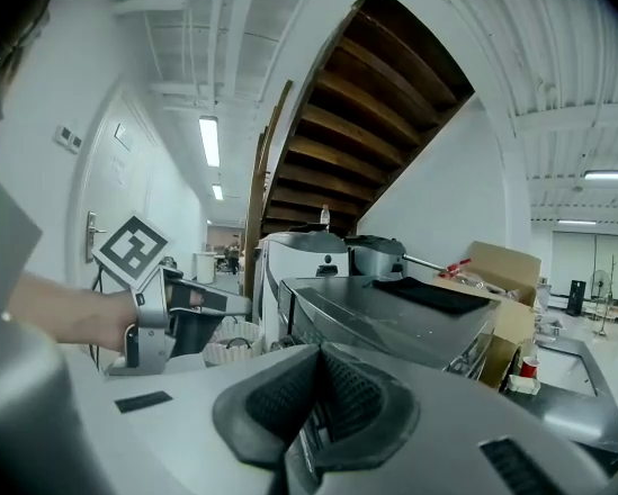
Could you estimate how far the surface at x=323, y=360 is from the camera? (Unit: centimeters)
I'd estimate 9.1 cm.
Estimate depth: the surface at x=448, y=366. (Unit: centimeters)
13.3 cm, roughly.
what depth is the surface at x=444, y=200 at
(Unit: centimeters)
It's 123.5 cm away.
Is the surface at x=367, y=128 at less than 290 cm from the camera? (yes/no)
Yes
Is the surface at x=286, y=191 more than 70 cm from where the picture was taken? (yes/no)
Yes
